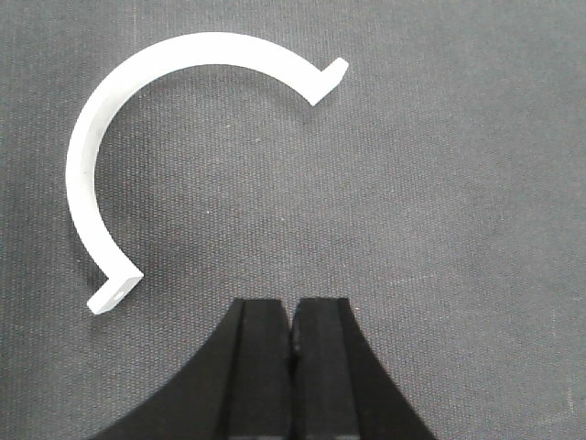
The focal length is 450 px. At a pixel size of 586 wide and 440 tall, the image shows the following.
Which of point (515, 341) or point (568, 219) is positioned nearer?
point (515, 341)

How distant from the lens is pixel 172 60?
0.269 m

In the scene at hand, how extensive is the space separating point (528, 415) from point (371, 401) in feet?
0.877

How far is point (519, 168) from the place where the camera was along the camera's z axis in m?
0.309

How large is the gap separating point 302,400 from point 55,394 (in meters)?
0.221

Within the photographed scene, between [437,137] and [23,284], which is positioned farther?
[437,137]

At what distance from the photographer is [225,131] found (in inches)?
11.07

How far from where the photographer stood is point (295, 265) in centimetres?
27.3

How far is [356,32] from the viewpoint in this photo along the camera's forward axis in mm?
307

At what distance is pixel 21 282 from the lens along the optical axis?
247 mm

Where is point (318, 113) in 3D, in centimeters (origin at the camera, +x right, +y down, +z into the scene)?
(2.3, -5.6, 29.2)

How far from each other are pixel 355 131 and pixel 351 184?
3.6 centimetres

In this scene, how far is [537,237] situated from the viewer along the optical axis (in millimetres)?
302

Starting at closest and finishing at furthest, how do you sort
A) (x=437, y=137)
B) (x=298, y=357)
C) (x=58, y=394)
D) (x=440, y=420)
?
(x=298, y=357), (x=58, y=394), (x=440, y=420), (x=437, y=137)

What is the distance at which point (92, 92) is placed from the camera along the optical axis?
10.73 inches

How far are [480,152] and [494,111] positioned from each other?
33 millimetres

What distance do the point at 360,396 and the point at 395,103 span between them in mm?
257

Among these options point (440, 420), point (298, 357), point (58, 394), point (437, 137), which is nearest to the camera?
point (298, 357)

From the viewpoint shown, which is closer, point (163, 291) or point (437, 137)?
point (163, 291)

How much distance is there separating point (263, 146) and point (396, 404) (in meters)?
0.224

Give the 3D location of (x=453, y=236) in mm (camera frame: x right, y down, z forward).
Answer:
(110, 23, 292)

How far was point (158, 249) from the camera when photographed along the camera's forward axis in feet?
0.859

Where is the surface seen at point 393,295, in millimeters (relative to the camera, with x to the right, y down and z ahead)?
(68, 59, 279)
